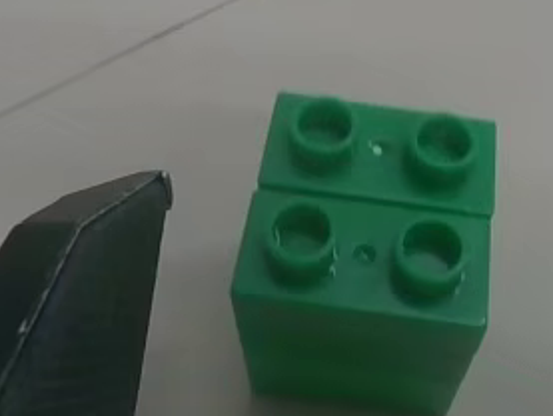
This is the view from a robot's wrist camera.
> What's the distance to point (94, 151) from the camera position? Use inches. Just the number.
5.6
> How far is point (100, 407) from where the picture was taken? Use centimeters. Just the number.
7.8
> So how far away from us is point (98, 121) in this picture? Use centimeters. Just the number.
14.6
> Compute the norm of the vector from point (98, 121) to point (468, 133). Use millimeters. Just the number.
74
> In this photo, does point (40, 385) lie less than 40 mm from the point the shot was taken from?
no
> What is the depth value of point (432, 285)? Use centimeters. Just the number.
8.9
